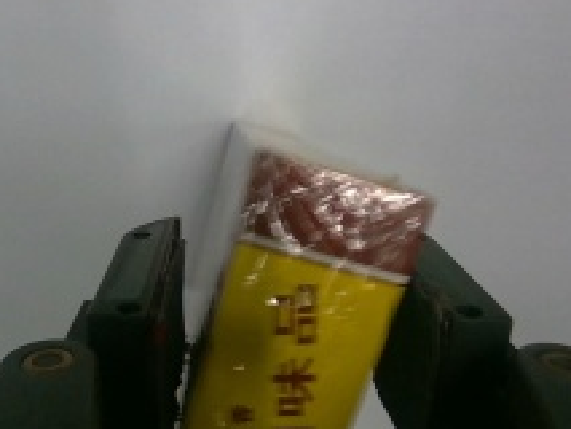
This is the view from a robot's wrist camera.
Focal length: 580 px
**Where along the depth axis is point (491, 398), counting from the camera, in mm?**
Around 79 millimeters.

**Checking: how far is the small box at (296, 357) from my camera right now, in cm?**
8.3 centimeters, roughly.

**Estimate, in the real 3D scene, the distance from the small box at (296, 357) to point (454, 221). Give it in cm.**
Somewhere around 12.8 centimeters.

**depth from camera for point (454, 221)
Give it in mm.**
Its depth is about 198 millimeters.

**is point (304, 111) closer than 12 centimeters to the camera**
No.

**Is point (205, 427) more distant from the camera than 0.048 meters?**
Yes.

